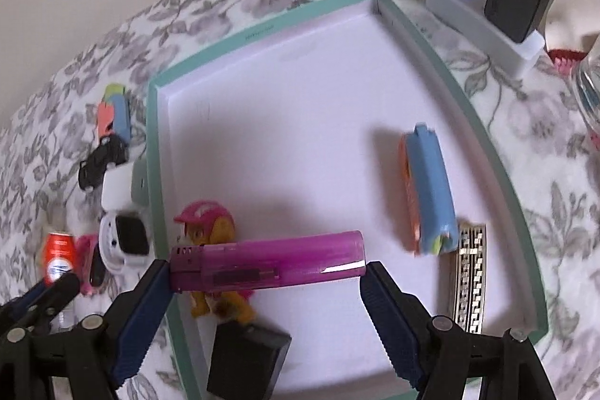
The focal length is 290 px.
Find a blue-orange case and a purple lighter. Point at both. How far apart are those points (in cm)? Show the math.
Blue-orange case: pixel (430, 187), depth ≈ 13.1 cm
Purple lighter: pixel (268, 263), depth ≈ 11.1 cm
Gap in the image plane ≈ 8.7 cm
Depth gap = 13.1 - 11.1 = 2.0 cm
Distance = sqrt(gap in the image plane^2 + depth gap^2) = sqrt(8.7^2 + 2.0^2) = 8.9 cm
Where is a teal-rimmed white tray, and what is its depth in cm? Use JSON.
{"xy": [268, 28], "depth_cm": 23.2}
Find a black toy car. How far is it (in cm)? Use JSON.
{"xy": [103, 159], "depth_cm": 25.2}
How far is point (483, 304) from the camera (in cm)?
12.2
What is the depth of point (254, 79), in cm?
24.4
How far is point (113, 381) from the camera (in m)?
0.06
